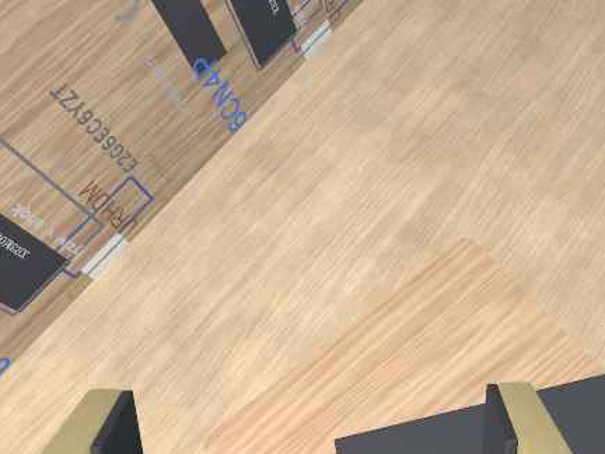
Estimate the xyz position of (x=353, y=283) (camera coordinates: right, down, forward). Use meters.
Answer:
(0.045, 0.049, 0.504)

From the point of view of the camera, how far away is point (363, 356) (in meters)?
0.473

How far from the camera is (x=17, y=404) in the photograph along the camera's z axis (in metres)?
0.535

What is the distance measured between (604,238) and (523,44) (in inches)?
9.04

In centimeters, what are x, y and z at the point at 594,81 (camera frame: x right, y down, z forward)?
(28.3, -14.0, 53.4)

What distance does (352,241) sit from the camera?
52.3cm

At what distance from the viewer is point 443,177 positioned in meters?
0.529

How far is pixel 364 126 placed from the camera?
0.578m

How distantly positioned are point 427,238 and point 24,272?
0.398 metres

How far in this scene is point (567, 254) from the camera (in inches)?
18.36

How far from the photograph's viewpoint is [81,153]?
0.582m

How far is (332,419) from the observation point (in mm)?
457

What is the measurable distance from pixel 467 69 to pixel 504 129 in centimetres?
8.5

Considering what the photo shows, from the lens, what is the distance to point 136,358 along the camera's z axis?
52.6 cm

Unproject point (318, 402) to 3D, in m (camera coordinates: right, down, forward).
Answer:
(0.014, 0.138, 0.466)
